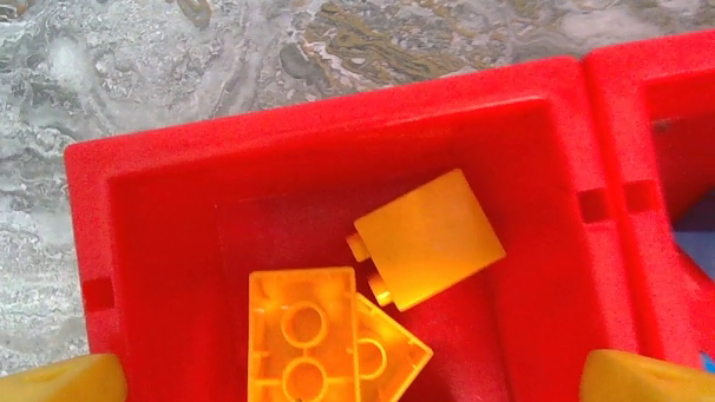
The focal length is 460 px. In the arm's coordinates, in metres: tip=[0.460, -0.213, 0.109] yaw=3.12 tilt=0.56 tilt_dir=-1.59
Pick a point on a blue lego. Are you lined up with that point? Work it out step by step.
Blue lego: at (695, 229)
Going straight down, the gripper lands at: (350, 344)
Error right in the picture ≈ 0.123 m
Error up in the picture ≈ 0.035 m
Picture right, in the arm's axes = (cos(yaw), sin(yaw)) = (cos(3.12), sin(3.12)) = (-1.000, 0.022)
Picture up, in the arm's axes = (-sin(yaw), cos(yaw)) = (-0.022, -1.000)
Move = error right * picture right + error up * picture up = 0.123 * (-1.000, 0.022) + 0.035 * (-0.022, -1.000) = (-0.124, -0.032) m
Target = tip + move = (0.460, -0.213) + (-0.124, -0.032) = (0.336, -0.245) m
Length of the move = sqrt((-0.124)^2 + (-0.032)^2) = 0.128 m
Lined up (within 0.02 m)? 0.128 >= 0.02, so no
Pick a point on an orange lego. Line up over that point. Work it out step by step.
Orange lego: at (427, 239)
Going straight down, the gripper lands at: (350, 344)
Error right in the picture ≈ 0.024 m
Error up in the picture ≈ 0.031 m
Picture right, in the arm's axes = (cos(yaw), sin(yaw)) = (cos(3.12), sin(3.12)) = (-1.000, 0.022)
Picture up, in the arm's axes = (-sin(yaw), cos(yaw)) = (-0.022, -1.000)
Move = error right * picture right + error up * picture up = 0.024 * (-1.000, 0.022) + 0.031 * (-0.022, -1.000) = (-0.025, -0.030) m
Target = tip + move = (0.460, -0.213) + (-0.025, -0.030) = (0.435, -0.243) m
Length of the move = sqrt((-0.025)^2 + (-0.030)^2) = 0.039 m
Lined up to begin with (within 0.02 m)? 0.039 >= 0.02, so no
